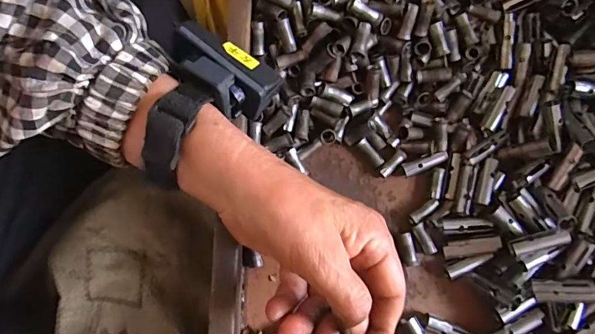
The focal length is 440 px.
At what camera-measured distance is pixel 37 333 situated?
1.987 feet

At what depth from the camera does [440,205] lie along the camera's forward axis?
34.5cm

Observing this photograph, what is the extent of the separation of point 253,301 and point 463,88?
230 mm

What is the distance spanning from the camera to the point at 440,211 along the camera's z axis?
34.5 centimetres

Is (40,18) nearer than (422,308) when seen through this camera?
Yes

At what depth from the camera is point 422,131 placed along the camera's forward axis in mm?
353

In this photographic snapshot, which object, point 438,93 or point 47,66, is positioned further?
point 438,93

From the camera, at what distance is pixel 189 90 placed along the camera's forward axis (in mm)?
251

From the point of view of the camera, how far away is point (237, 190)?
233 mm

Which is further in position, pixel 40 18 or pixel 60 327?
pixel 60 327

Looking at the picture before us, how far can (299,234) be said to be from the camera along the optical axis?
224 millimetres

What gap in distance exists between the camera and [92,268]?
32.7cm

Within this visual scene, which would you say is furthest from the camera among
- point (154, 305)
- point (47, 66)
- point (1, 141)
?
point (154, 305)

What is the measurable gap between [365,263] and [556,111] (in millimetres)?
182

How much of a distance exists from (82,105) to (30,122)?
0.030 m

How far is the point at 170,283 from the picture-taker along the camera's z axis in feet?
1.110

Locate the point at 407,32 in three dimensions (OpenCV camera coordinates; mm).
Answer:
(79, -98, 322)

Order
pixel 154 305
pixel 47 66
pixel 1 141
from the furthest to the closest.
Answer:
pixel 154 305 → pixel 1 141 → pixel 47 66

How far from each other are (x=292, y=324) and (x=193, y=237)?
129mm

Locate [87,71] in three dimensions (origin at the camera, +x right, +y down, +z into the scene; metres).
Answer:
(-0.115, -0.053, 0.236)

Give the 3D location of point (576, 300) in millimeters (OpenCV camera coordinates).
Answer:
(185, 89, 307)

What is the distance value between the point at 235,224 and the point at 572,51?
0.277 m

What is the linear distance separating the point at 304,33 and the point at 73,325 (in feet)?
0.922
